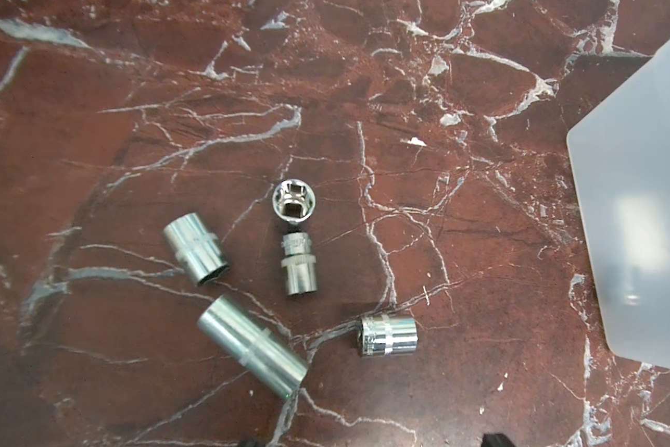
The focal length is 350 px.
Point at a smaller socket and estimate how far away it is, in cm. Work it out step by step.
Pixel: (194, 246)
Edge pixels: (180, 217), (212, 278)
Size in pixels = √((212 - 180)² + (278 - 217)²) = 69 px
Actual size ≈ 2.7 cm
Depth = focal length · actual size / size in pixels = 350 · 2.7 / 69 = 13.7 cm
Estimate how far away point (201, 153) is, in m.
0.165
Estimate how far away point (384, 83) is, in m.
0.196
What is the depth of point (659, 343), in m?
0.169
